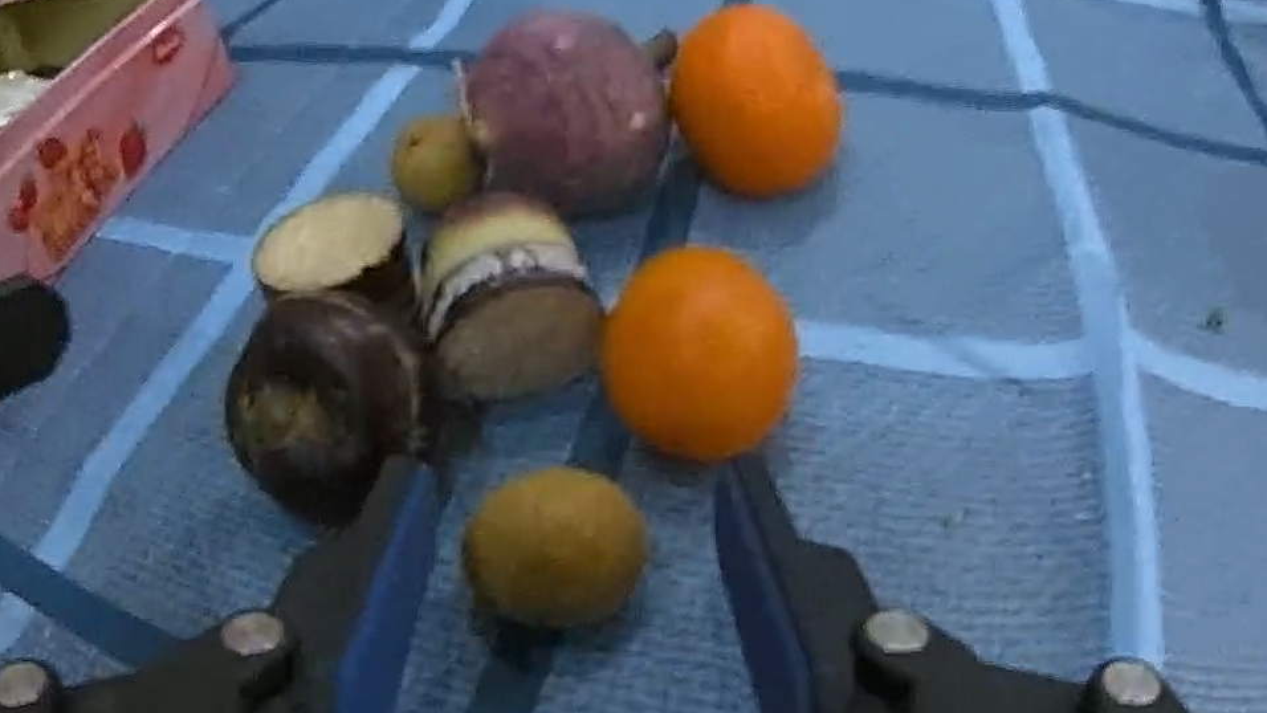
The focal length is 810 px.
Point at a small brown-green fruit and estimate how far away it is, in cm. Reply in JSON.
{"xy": [554, 545], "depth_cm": 11.7}
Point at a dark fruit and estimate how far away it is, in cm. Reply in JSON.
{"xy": [322, 383], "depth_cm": 13.3}
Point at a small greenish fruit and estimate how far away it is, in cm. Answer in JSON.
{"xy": [435, 161], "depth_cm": 19.6}
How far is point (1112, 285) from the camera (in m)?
0.154
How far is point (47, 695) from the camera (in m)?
0.060
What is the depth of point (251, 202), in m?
0.225
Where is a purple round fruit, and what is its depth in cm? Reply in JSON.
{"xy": [574, 111], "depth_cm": 17.3}
